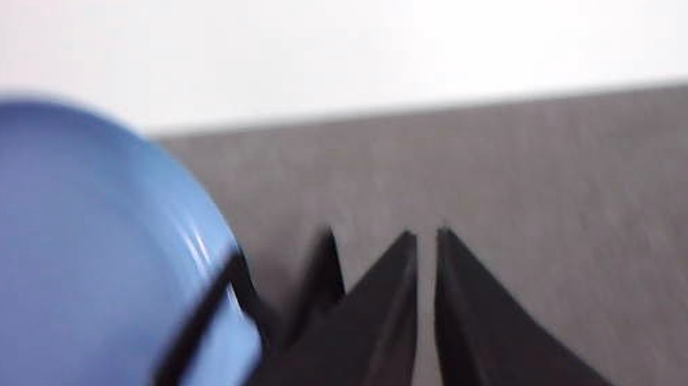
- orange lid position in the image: Not in frame.
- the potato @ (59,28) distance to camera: Not in view.
